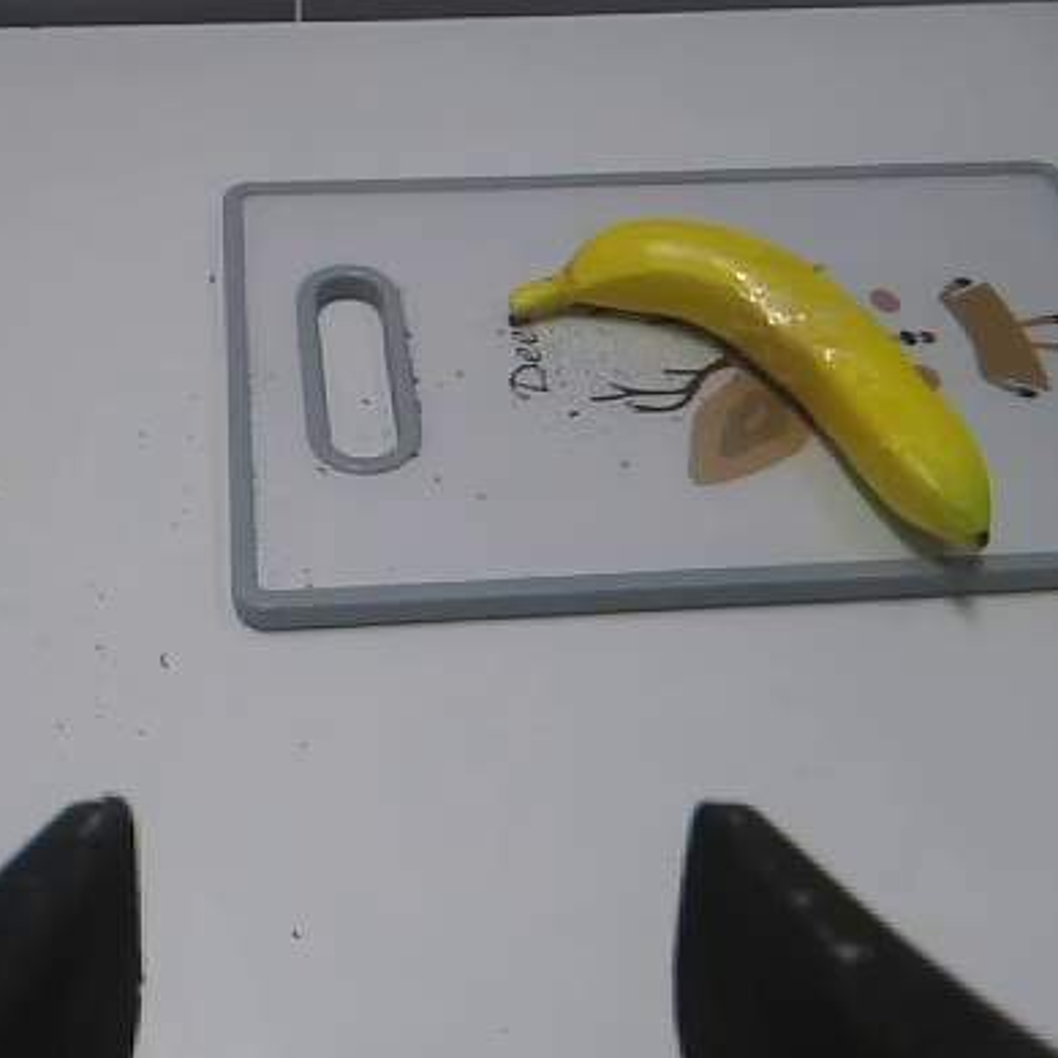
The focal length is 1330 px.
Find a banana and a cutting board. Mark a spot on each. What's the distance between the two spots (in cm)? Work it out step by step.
Banana: pixel (724, 281), depth ≈ 47.7 cm
Cutting board: pixel (447, 463), depth ≈ 45.7 cm
Offset across the image ≈ 11.9 cm
Depth offset = 47.7 - 45.7 = 2.0 cm
Total distance = sqrt(offset across the image^2 + depth offset^2) = sqrt(11.9^2 + 2.0^2) = 12.1 cm
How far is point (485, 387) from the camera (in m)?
0.482
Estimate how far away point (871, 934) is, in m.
0.096
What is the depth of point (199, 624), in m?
0.414
